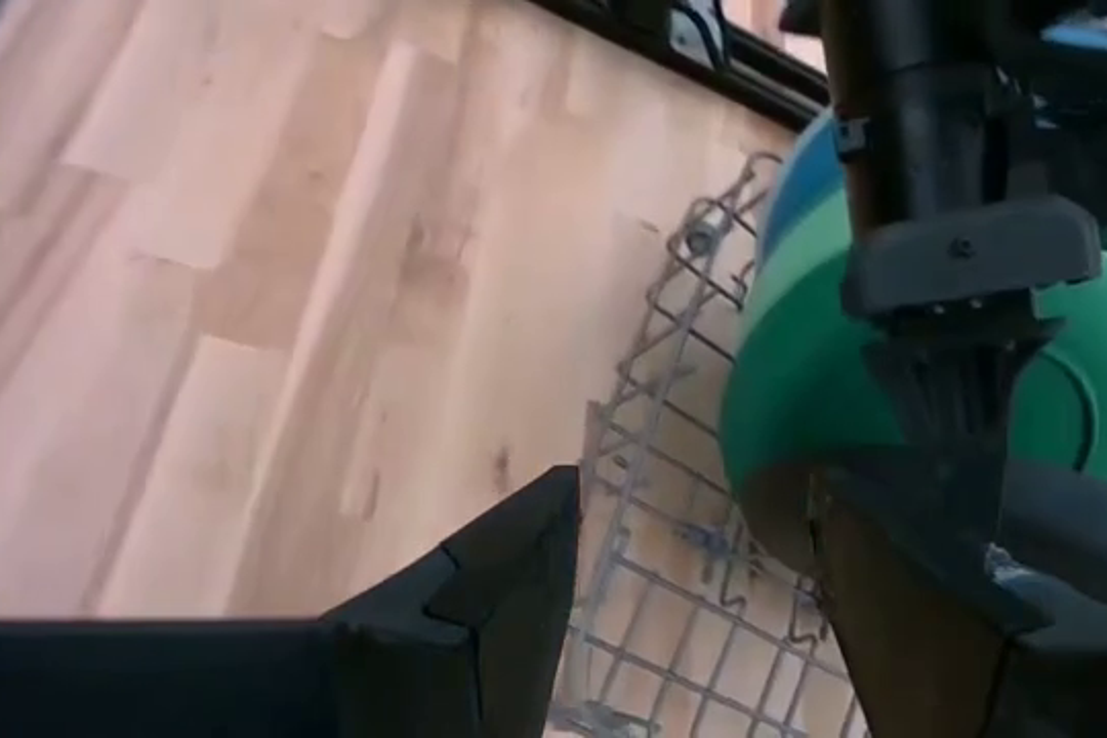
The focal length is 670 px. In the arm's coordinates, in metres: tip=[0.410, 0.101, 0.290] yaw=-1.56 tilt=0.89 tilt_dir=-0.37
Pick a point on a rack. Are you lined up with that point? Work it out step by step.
Rack: pixel (673, 534)
Going straight down, the gripper lands at: (410, 627)
Gap right in the picture: about 0.161 m
Gap up in the picture: about 0.064 m
Picture right, in the arm's axes = (cos(yaw), sin(yaw)) = (cos(-1.56), sin(-1.56)) = (0.011, -1.000)
Picture up, in the arm's axes = (-sin(yaw), cos(yaw)) = (1.000, 0.011)
Move = gap right * picture right + gap up * picture up = 0.161 * (0.011, -1.000) + 0.064 * (1.000, 0.011) = (0.066, -0.160) m
Goal = tip + move = (0.410, 0.101) + (0.066, -0.160) = (0.476, -0.059) m
Length of the move = sqrt(0.066^2 + (-0.160)^2) = 0.173 m
Lined up (within 0.02 m)? 0.173 >= 0.02, so no
